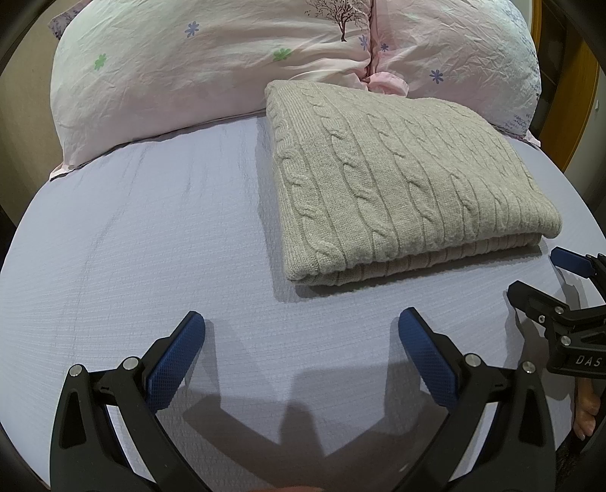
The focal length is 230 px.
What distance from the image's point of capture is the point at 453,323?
4.66 inches

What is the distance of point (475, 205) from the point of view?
10.3cm

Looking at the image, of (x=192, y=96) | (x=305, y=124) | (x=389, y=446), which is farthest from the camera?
(x=192, y=96)

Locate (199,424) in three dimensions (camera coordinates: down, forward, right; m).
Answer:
(0.084, 0.087, -0.046)

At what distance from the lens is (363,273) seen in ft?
0.401

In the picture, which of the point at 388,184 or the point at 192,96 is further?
the point at 192,96

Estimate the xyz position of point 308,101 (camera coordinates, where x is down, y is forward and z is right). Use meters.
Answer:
(-0.105, 0.138, 0.010)

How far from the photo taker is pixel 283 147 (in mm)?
122

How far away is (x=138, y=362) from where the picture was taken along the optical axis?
0.067m

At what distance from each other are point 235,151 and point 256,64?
0.394 feet

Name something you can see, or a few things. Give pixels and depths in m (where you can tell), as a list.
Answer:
- pale lavender bed sheet (151, 246): 0.144 m
- folded sweater (402, 181): 0.108 m
- wrinkled pink floral pillows (188, 56)

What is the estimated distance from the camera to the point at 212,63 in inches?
7.55

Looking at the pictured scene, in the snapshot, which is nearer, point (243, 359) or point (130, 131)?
point (243, 359)

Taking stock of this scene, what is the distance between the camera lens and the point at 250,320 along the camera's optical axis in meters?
0.117

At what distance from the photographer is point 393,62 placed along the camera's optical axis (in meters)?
0.235

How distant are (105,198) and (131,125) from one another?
12.1 cm

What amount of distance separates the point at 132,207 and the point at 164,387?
0.164 meters

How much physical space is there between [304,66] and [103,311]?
0.315m
